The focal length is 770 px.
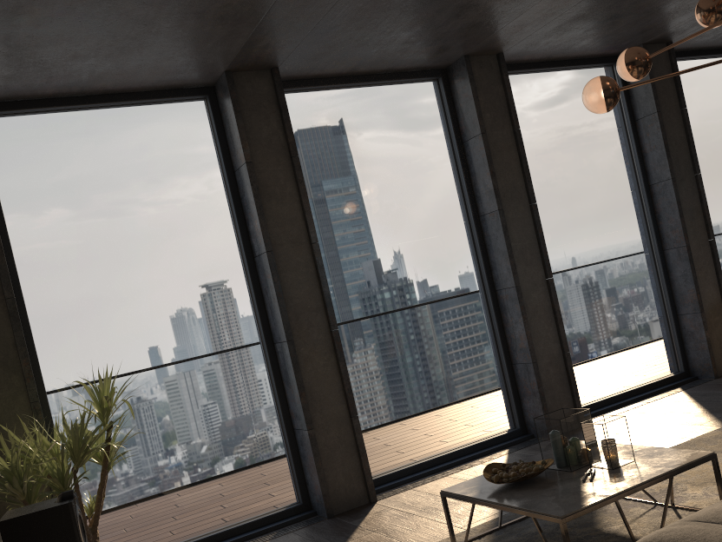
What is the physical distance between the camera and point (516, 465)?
150 inches

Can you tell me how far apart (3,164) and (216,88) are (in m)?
1.45

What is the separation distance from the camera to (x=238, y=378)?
514cm

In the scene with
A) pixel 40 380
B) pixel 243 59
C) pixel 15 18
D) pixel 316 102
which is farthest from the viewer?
pixel 316 102

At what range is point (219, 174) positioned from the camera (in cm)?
529

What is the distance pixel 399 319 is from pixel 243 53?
7.12 ft

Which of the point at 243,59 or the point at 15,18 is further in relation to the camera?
the point at 243,59

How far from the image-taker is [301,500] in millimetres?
5164

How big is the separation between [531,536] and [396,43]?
334cm

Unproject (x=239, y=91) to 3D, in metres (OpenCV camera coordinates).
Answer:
(-0.80, -1.17, 5.15)

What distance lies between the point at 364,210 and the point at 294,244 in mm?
792

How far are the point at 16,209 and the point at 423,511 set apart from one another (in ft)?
10.1

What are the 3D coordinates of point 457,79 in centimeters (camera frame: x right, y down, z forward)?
(75, -148, 607)

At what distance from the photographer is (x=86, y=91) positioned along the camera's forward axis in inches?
193

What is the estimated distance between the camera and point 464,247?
19.9 ft

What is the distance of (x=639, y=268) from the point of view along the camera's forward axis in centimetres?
687

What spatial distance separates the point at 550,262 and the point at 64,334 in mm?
3852

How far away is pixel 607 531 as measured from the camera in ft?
11.6

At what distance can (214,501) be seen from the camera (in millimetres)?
4948

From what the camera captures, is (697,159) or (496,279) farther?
(697,159)

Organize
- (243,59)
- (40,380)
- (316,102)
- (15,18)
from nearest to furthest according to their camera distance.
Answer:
(15,18) → (40,380) → (243,59) → (316,102)

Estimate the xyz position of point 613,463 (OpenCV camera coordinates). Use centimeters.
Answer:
(118, 89, 350)
